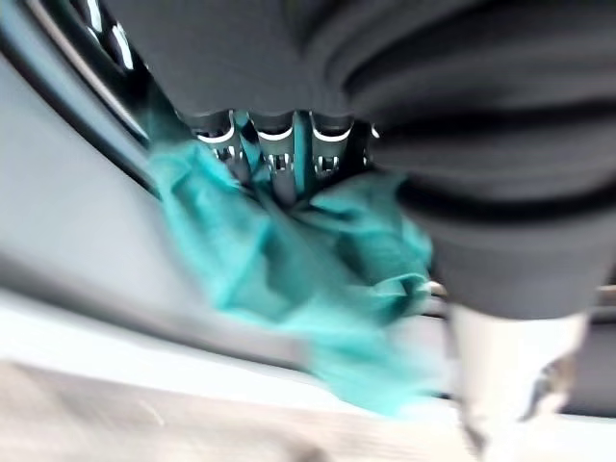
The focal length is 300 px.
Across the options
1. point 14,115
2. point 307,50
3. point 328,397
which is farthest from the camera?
point 328,397

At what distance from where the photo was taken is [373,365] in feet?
0.488

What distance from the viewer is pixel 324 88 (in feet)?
0.217

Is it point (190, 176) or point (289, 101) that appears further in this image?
point (190, 176)

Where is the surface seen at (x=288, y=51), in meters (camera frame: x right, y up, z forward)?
(-0.005, 0.039, 0.060)

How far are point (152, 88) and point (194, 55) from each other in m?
0.069

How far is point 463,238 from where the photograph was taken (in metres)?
0.066

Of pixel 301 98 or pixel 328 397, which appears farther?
pixel 328 397

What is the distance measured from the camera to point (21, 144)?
97mm

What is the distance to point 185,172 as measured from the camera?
0.118 m

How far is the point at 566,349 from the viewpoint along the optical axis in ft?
0.278

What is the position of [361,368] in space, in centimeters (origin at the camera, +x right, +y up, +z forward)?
(2.3, -5.9, 14.8)

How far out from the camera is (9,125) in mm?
94

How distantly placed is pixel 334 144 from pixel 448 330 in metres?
0.076

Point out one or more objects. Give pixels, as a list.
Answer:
- teal cloth (308,260)

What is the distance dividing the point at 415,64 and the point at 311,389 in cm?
17.3

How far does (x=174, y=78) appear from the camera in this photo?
0.234 feet

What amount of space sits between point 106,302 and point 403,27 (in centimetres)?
13.8
